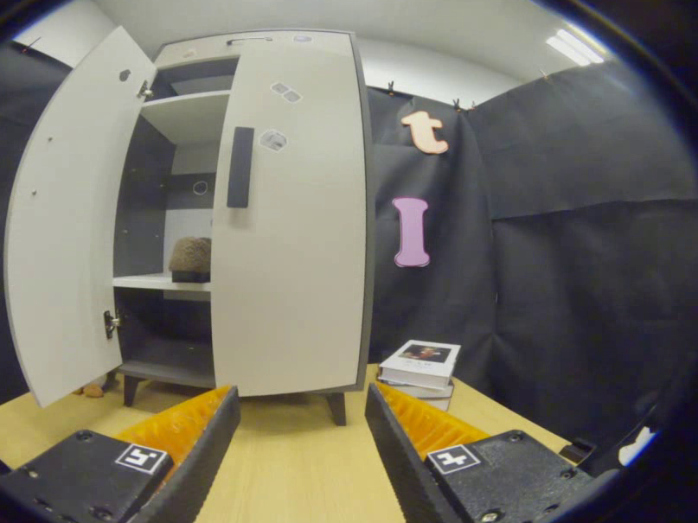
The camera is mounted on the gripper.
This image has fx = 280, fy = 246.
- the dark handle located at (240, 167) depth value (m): 0.380
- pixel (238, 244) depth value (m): 0.404
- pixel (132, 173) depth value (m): 0.440
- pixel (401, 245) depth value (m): 1.029
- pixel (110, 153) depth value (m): 0.339
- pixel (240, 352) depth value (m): 0.404
